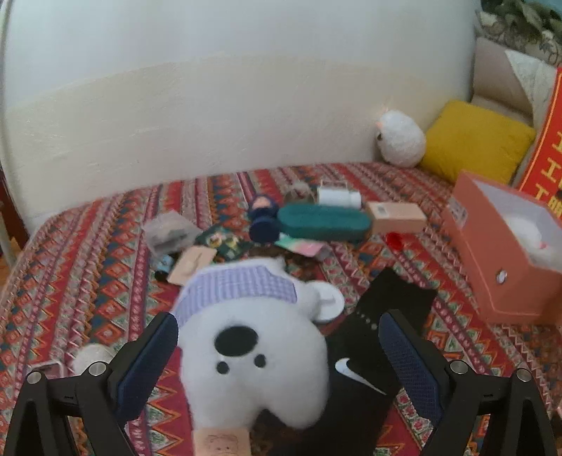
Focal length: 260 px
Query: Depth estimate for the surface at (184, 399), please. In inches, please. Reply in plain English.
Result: Looking through the camera, the surface at (184, 399) is about 8.7 in away.
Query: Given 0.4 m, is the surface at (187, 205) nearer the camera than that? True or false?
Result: False
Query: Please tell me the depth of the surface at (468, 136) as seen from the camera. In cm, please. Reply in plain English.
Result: The range from the camera to the surface at (468, 136) is 62.4 cm.
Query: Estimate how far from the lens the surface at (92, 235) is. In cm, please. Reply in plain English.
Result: The distance from the camera to the surface at (92, 235) is 41.5 cm.
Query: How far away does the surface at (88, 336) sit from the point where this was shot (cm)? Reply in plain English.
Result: The surface at (88, 336) is at a depth of 25.6 cm.
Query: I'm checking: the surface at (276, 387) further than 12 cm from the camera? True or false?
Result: True
